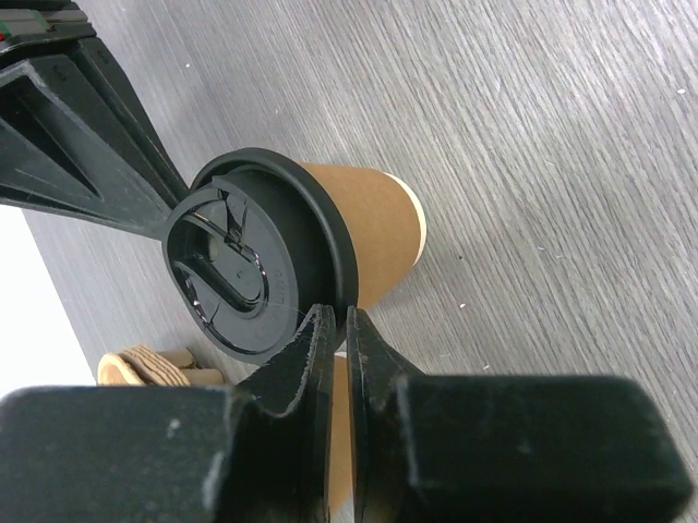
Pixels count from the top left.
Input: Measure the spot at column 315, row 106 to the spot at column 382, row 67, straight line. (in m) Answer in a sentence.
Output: distance from the spot at column 315, row 106 to the spot at column 382, row 67 is roughly 0.048m
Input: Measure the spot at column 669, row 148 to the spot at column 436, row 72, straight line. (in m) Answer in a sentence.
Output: distance from the spot at column 669, row 148 to the spot at column 436, row 72 is roughly 0.101m
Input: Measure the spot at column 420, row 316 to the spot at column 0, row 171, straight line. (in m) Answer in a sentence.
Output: distance from the spot at column 420, row 316 to the spot at column 0, row 171 is roughly 0.199m
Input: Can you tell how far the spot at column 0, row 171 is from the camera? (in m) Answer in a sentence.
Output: Seen from the camera, the spot at column 0, row 171 lies at a depth of 0.160m.
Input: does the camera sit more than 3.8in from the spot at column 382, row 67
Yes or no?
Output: Yes.
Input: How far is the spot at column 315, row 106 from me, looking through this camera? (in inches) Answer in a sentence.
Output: The depth of the spot at column 315, row 106 is 9.7in.
